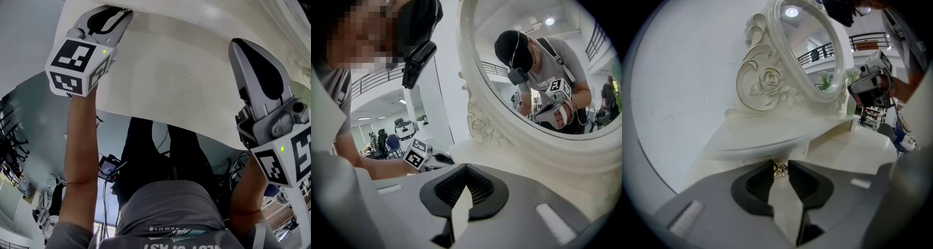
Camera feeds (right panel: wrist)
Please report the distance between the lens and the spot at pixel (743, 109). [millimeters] About 221 mm.
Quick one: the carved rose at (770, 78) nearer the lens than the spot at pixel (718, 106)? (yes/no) No.
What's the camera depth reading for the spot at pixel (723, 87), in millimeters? Approximately 171 mm.
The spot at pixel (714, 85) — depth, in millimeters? Depth: 158 mm.
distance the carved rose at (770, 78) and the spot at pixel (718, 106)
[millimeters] Somewhere around 182 mm.
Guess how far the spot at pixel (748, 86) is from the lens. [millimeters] The camera is 205 mm from the spot at pixel (748, 86).
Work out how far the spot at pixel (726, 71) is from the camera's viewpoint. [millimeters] 159 mm.
